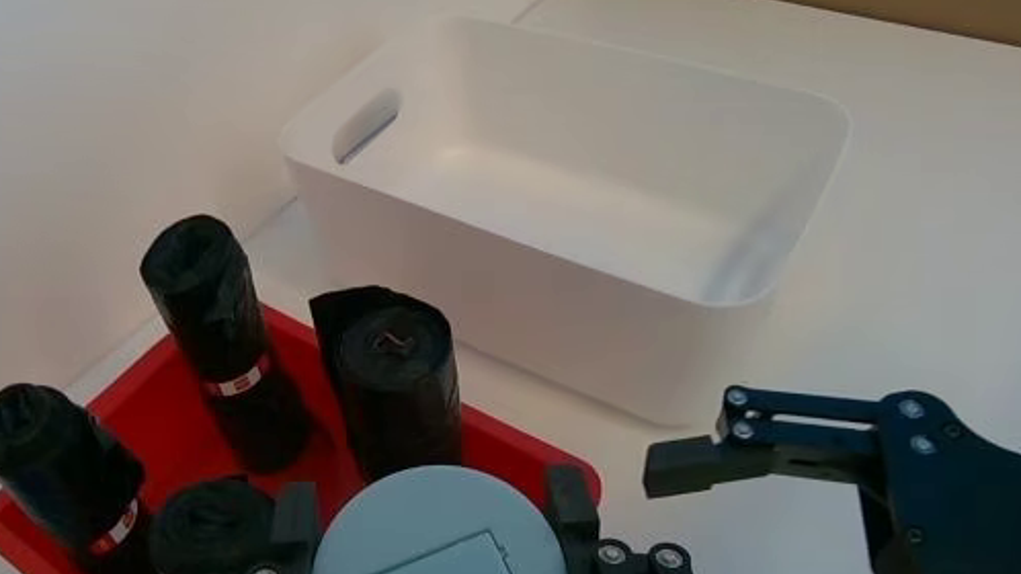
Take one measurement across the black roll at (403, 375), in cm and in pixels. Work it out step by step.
Actual size ≈ 4.6 cm
Edges: (336, 390), (454, 365)
Size in pixels = √((454 − 336)² + (390 − 365)²) = 121 px
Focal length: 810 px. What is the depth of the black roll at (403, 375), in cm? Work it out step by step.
Depth = focal length × actual size / size in pixels = 810 × 4.6 / 121 = 30.8 cm
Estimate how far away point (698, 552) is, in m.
0.40
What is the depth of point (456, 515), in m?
0.17
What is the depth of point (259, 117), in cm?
57.8
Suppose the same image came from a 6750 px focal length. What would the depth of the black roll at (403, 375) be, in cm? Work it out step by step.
Depth = focal length × actual size / size in pixels = 6750 × 4.6 / 121 = 256.6 cm
